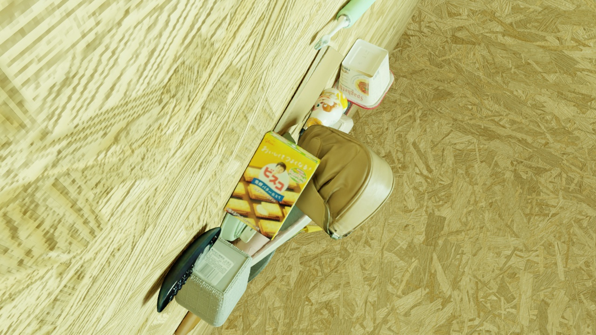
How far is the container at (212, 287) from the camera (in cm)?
64.6
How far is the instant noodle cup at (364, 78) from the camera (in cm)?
95.3
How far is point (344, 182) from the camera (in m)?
0.63
